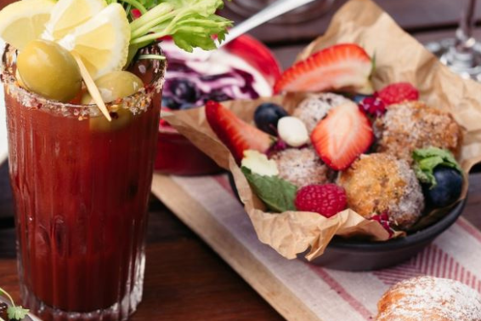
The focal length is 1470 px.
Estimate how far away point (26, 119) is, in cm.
83.4
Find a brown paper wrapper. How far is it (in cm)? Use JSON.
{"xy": [388, 69], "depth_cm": 105.2}
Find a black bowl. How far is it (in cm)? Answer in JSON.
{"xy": [378, 248], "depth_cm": 90.7}
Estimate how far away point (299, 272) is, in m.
0.93
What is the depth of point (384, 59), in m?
1.06
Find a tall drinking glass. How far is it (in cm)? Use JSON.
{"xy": [82, 200], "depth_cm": 85.9}
